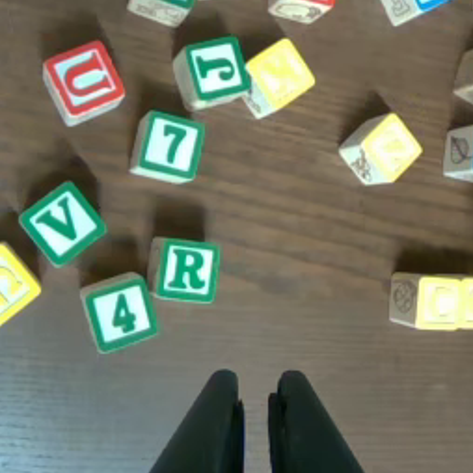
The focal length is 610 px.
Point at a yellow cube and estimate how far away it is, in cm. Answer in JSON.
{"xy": [280, 77], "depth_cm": 32.7}
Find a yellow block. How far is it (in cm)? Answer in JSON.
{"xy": [391, 149], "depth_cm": 34.8}
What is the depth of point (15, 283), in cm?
27.7
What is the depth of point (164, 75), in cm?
33.7
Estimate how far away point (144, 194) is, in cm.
33.0
